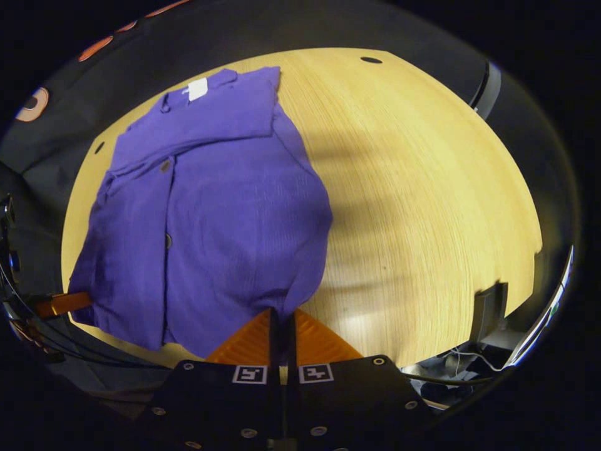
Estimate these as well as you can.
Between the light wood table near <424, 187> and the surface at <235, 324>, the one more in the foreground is the surface at <235, 324>.
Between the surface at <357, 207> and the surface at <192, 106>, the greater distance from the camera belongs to the surface at <192, 106>.
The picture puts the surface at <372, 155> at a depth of 0.22 m.
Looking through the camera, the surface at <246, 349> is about 0.09 m away.
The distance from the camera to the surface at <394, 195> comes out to 0.20 m.
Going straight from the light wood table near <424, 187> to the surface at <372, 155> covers 0.08 m.
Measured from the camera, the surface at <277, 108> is 0.25 m away.
